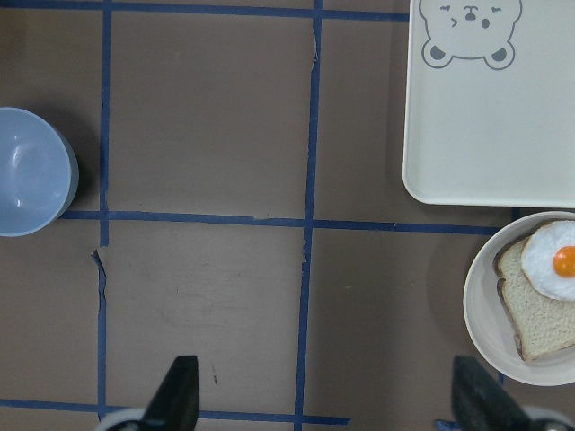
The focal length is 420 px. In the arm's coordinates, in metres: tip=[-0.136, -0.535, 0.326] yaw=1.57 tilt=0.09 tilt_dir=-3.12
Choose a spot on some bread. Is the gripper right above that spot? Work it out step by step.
Bread: at (542, 319)
Spot straight below the gripper: (303, 258)
Gap right in the picture ~ 0.270 m
Gap up in the picture ~ -0.073 m
Picture right, in the arm's axes = (cos(yaw), sin(yaw)) = (cos(1.57), sin(1.57)) = (0.001, 1.000)
Picture up, in the arm's axes = (-sin(yaw), cos(yaw)) = (-1.000, 0.001)
Move = gap right * picture right + gap up * picture up = 0.270 * (0.001, 1.000) + (-0.073) * (-1.000, 0.001) = (0.073, 0.270) m
Target = tip + move = (-0.136, -0.535) + (0.073, 0.270) = (-0.063, -0.265) m
Length of the move = sqrt(0.073**2 + 0.270**2) = 0.280 m
Lined up (within 0.02 m)? 0.280 >= 0.02, so no
